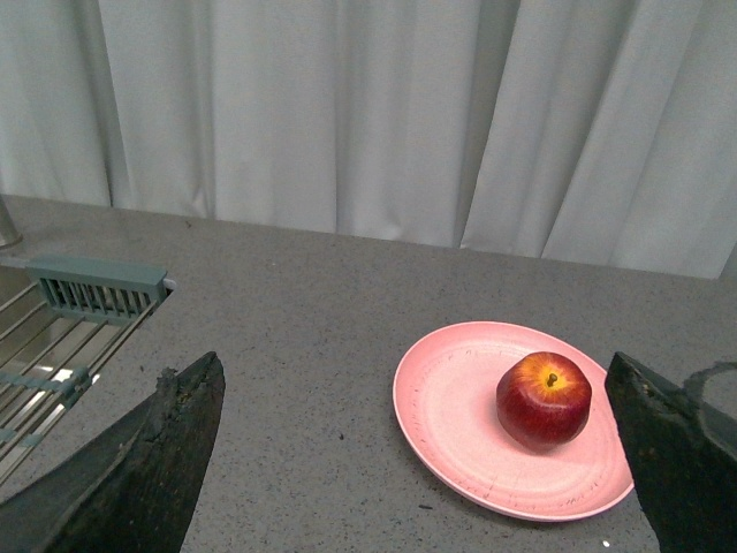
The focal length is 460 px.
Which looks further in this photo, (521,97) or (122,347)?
(521,97)

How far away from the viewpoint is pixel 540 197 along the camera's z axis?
2.201ft

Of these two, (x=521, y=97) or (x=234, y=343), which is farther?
(x=521, y=97)

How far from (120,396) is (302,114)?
1.412 feet

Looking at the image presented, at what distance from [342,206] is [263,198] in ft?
0.422

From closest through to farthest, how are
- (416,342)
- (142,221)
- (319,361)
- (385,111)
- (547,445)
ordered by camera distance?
(547,445)
(319,361)
(416,342)
(385,111)
(142,221)

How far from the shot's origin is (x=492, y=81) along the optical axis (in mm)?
602

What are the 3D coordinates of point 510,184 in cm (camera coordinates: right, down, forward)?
(20.4, -14.0, 65.4)

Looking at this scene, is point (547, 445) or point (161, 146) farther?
point (161, 146)

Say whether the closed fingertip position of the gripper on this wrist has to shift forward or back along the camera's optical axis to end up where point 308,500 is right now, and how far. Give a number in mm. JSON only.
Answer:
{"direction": "forward", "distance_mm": 265}

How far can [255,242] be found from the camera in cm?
71.2

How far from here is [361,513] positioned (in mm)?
361

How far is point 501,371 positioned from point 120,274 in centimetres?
50.8

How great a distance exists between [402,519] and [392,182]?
18.64 inches

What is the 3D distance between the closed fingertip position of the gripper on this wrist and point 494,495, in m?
0.328

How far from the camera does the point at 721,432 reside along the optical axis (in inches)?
2.84

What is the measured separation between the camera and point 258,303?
58.3cm

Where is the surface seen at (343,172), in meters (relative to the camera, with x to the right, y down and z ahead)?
(-0.036, -0.169, 0.702)

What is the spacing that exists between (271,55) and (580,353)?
53.4 cm

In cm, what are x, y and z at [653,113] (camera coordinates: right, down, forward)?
(35.9, -21.3, 57.1)

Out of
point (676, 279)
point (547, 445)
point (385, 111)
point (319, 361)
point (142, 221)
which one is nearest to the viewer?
point (547, 445)

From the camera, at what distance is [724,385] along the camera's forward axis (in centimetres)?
50.3

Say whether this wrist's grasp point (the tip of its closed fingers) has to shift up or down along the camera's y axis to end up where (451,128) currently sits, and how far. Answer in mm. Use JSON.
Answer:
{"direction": "up", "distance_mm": 229}

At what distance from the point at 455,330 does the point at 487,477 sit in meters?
0.169

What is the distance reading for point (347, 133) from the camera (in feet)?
2.189

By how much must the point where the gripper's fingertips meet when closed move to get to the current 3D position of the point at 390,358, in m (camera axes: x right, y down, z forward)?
(0.016, 0.065, 0.409)

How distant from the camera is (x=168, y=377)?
0.298ft
